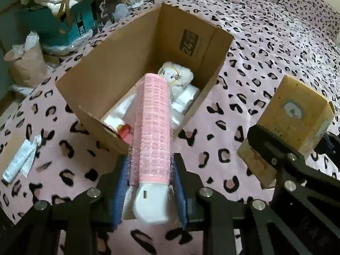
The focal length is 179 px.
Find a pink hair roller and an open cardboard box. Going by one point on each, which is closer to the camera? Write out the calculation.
Pink hair roller: pixel (153, 130), depth ≈ 11.2 cm
Open cardboard box: pixel (108, 70), depth ≈ 27.1 cm
Comparison: 11.2 < 27.1
Answer: pink hair roller
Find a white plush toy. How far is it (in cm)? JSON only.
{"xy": [176, 73], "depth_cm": 32.4}
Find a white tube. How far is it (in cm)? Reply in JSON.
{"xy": [20, 161], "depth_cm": 28.2}
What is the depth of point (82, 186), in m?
0.271
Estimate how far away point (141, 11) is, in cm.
66.2
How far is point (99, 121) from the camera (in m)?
0.184
